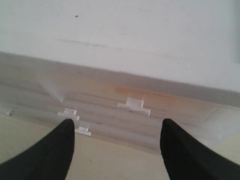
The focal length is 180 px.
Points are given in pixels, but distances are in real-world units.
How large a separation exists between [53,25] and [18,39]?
0.027 m

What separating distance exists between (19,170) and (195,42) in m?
0.115

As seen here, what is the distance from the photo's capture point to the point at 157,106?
0.168 m

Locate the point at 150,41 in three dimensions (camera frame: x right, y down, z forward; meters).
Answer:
(0.022, -0.028, 0.126)

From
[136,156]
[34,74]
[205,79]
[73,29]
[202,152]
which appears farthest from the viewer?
[136,156]

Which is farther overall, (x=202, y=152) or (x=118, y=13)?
(x=118, y=13)

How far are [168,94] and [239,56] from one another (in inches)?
1.86

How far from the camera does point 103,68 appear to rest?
11.5cm

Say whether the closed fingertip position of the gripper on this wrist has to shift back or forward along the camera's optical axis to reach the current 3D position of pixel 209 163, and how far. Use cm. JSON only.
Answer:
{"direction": "back", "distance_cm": 4.8}

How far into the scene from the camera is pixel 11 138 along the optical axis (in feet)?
1.135

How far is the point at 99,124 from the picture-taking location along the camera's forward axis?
0.848 feet

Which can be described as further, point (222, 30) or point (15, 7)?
point (15, 7)

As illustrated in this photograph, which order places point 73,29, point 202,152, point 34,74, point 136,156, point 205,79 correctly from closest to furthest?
point 202,152 → point 205,79 → point 73,29 → point 34,74 → point 136,156

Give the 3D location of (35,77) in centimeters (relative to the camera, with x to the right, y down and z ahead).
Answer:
(-8.0, -0.4, 18.0)

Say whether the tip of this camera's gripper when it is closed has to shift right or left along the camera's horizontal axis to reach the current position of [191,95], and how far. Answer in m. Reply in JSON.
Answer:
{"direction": "right", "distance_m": 0.044}

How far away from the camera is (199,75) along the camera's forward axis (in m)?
0.106

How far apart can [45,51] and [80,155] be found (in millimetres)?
243

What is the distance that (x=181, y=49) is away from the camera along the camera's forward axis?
119 millimetres

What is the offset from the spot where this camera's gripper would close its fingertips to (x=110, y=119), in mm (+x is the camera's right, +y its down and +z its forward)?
(-10, 11, 95)

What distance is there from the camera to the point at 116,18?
0.467 feet

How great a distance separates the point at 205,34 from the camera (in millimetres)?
124

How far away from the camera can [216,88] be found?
0.333 feet

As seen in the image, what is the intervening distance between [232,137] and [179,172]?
10.95 inches

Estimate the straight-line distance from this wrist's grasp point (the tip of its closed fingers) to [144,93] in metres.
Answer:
0.044

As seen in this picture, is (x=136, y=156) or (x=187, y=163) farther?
(x=136, y=156)

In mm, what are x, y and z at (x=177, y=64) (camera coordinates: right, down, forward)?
(35, -11, 111)
